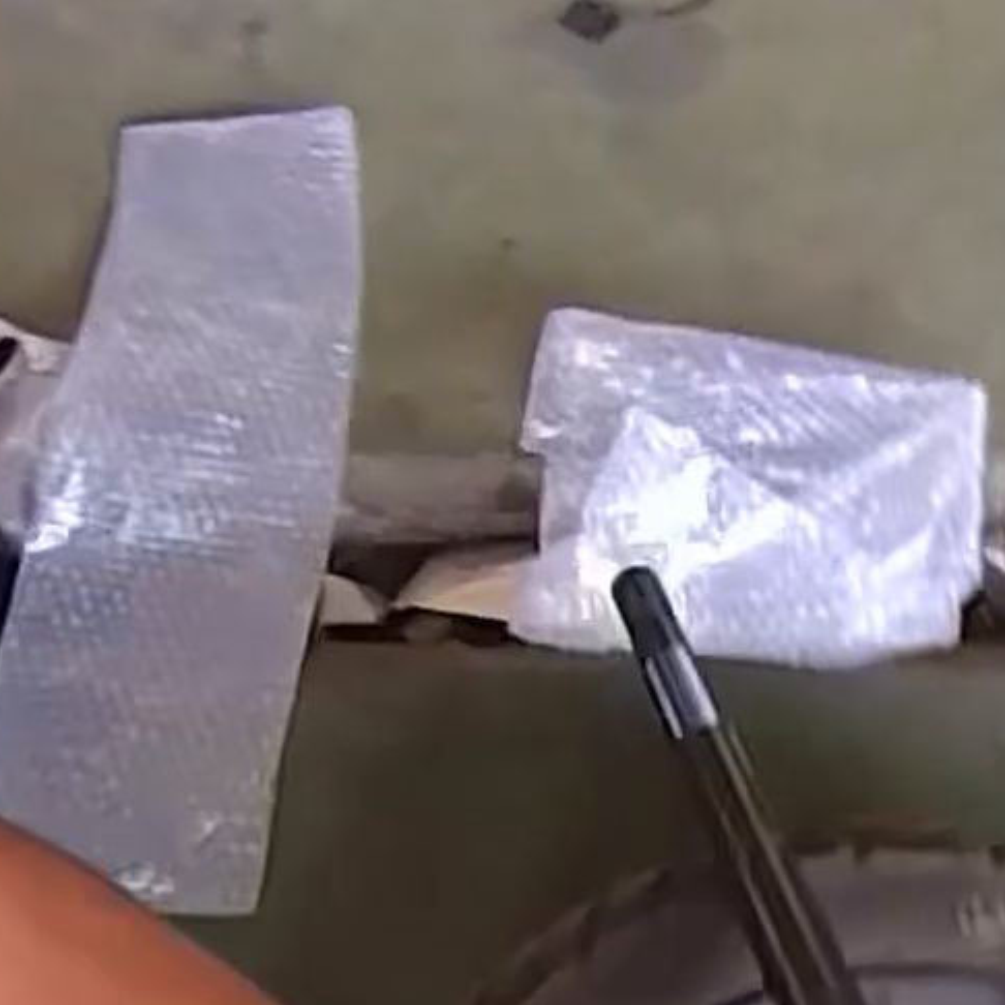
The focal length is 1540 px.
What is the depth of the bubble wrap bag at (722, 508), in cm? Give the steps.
Opposite edges: (521, 446), (986, 446)
Actual size ≈ 23.0 cm
Size in pixels = 986 − 521 = 465 px
Distance from the camera = focal length × actual size ÷ size in pixels = 1540 × 23.0 ÷ 465 = 76.2 cm
